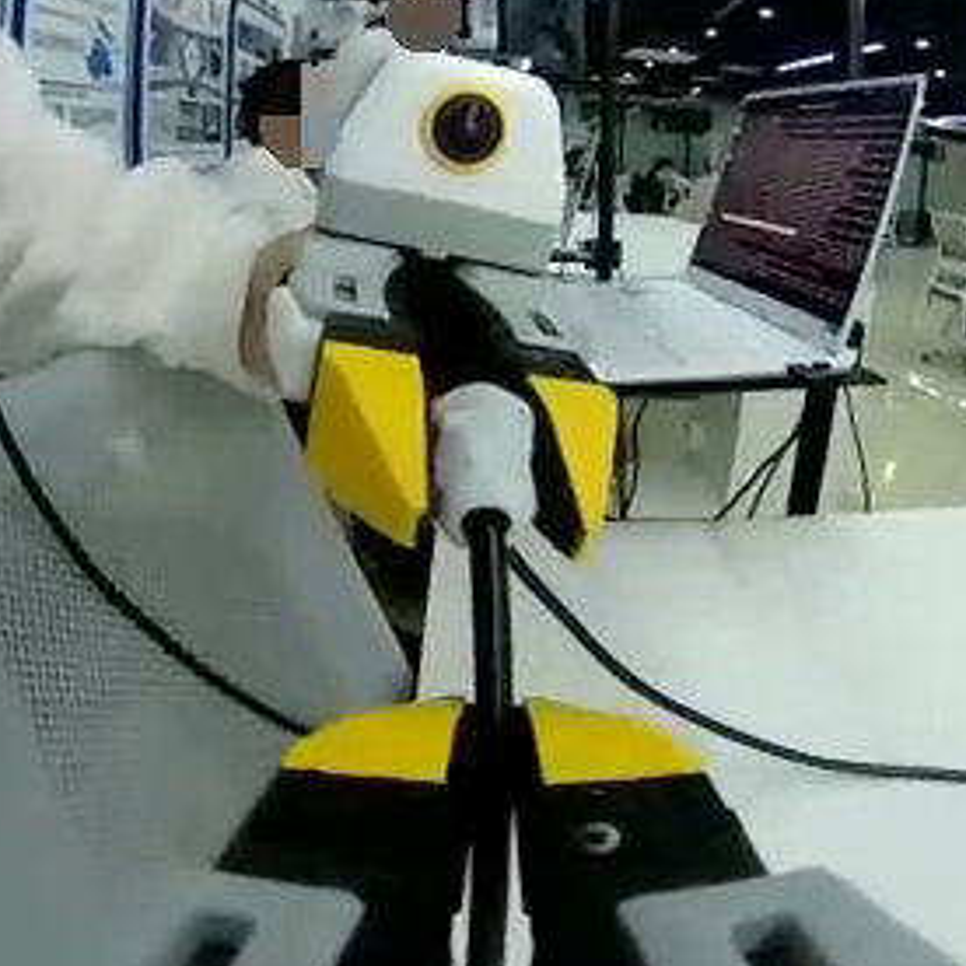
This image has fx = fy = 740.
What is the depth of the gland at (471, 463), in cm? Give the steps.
Physical size: about 2.0 cm
Edge pixels: (431, 465), (529, 461)
Apparent size = sqrt((529 - 431)^2 + (465 - 461)^2) = 98 px
Depth = focal length * physical size / apparent size = 740 * 2.0 / 98 = 15.1 cm
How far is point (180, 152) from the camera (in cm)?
273.1
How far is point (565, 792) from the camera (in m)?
0.081
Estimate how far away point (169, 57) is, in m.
2.523
